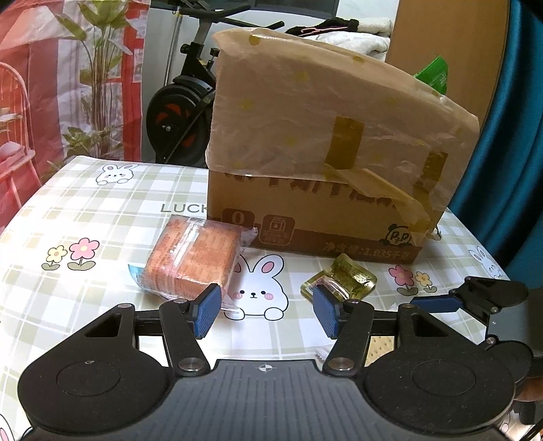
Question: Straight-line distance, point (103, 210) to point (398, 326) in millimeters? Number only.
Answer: 342

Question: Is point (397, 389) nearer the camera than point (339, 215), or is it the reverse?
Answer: point (397, 389)

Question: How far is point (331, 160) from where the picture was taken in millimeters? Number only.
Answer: 223

